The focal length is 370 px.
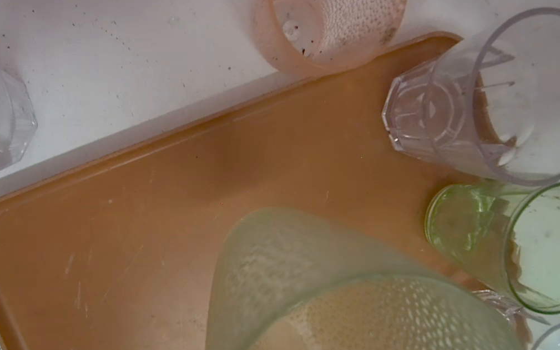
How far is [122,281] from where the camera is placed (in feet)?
0.813

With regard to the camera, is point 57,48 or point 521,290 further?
point 521,290

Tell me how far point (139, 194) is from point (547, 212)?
278 millimetres

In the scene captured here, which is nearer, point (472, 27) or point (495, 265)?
point (495, 265)

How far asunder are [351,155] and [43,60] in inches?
8.83

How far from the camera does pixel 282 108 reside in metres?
0.272

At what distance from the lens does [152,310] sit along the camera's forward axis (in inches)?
10.10

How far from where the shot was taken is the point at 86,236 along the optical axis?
0.780ft

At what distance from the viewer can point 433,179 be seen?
0.313 m

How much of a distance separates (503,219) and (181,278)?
0.204m

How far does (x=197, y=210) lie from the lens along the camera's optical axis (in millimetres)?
260

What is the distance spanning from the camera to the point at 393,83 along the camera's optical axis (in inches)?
11.57

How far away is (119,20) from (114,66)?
28 millimetres

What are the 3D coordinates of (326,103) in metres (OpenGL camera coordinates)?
(0.030, 0.047, -0.282)

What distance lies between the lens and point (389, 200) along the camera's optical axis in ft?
0.998

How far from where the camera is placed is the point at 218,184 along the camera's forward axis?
263mm

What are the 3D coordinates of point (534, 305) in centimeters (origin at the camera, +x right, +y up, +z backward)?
(14.8, -7.4, -25.6)

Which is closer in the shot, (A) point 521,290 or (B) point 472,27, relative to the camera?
(A) point 521,290

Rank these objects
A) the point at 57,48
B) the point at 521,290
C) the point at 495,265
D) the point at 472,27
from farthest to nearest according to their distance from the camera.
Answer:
1. the point at 472,27
2. the point at 521,290
3. the point at 495,265
4. the point at 57,48

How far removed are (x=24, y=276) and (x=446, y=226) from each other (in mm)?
297

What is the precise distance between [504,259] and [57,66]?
0.966 ft

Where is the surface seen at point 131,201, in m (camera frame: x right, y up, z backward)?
(-0.105, -0.017, -0.245)

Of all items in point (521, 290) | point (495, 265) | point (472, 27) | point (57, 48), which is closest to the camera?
point (57, 48)
